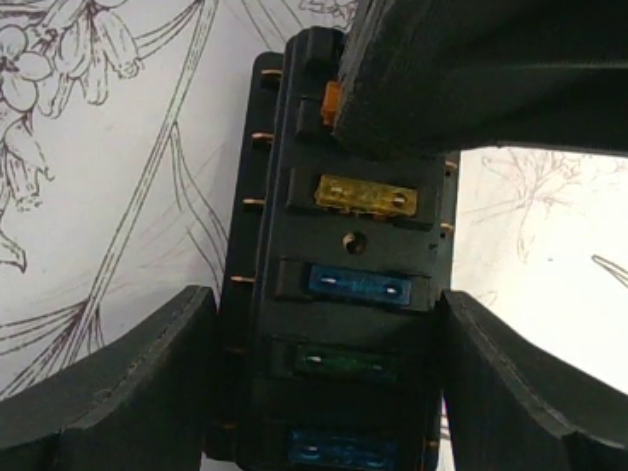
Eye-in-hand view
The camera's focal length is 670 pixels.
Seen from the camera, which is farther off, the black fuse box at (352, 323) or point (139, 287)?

point (139, 287)

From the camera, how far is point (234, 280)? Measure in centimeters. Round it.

14 centimetres

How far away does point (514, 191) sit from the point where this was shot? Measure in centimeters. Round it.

17 centimetres

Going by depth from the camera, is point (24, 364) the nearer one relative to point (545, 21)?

nope

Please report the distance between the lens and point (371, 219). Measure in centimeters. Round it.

14 centimetres

